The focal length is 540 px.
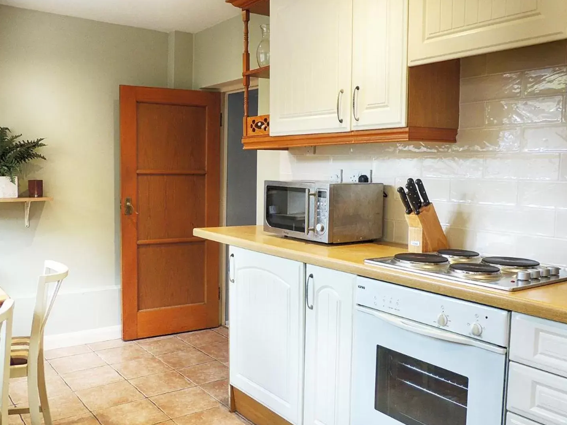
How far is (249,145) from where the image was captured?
319cm

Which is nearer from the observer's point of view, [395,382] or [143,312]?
[395,382]

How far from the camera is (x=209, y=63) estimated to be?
4.31 m

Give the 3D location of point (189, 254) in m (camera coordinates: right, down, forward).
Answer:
(-0.77, 0.35, 4.43)

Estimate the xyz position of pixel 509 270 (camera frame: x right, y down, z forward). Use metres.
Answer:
(0.80, 0.21, 1.93)

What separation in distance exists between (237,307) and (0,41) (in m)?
2.59

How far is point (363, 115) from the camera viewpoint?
2.44m

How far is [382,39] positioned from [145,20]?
2.44 metres

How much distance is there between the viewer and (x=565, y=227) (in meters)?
2.03

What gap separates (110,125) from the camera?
4238 mm

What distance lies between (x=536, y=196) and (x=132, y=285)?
9.89 feet

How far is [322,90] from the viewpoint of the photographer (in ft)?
8.69

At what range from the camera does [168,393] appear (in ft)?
10.5

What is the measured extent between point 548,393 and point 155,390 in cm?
237

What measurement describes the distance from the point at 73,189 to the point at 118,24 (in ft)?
4.39

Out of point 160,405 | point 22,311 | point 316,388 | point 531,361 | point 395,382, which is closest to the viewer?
point 531,361

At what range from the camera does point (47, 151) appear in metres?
3.96

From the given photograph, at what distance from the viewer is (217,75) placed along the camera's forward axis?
13.8 ft

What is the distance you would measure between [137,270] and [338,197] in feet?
7.29

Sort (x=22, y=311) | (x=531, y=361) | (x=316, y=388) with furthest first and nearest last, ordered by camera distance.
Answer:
1. (x=22, y=311)
2. (x=316, y=388)
3. (x=531, y=361)

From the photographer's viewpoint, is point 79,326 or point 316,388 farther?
point 79,326

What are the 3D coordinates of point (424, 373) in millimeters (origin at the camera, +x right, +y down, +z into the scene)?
(481, 551, 1856)
